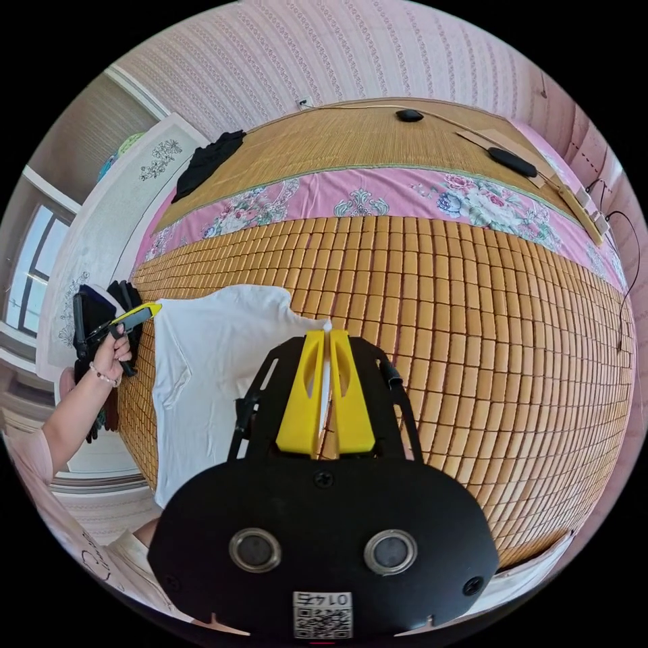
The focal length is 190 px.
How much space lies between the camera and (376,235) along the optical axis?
0.319m

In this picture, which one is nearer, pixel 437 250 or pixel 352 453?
pixel 352 453

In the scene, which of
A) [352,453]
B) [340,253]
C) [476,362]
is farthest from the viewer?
[340,253]

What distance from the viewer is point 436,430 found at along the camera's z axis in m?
0.218

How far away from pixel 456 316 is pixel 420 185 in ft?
1.044

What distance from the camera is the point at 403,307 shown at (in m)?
0.274

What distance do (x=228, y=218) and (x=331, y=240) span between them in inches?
15.78

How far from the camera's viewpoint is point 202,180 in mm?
733

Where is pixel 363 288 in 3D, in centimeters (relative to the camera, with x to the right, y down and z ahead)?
(6.7, -7.0, 30.2)

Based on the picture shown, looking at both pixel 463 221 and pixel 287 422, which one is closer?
pixel 287 422

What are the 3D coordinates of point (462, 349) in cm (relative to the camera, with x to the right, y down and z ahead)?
(20.5, 2.7, 23.3)

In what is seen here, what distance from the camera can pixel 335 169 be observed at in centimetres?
41.0

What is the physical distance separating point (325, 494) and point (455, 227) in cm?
42.1

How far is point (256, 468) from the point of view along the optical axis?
0.045 m

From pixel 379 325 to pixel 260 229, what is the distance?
0.374 m

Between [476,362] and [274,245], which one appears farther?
[274,245]

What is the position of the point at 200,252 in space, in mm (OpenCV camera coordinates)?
(-392, -249, 498)

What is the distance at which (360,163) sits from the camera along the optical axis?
0.393 m

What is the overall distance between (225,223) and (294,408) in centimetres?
63.5

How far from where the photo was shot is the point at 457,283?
0.836 feet

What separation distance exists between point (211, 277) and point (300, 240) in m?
0.264

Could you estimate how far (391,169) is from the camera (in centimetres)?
35.4

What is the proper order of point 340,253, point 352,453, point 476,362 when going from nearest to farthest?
point 352,453 < point 476,362 < point 340,253
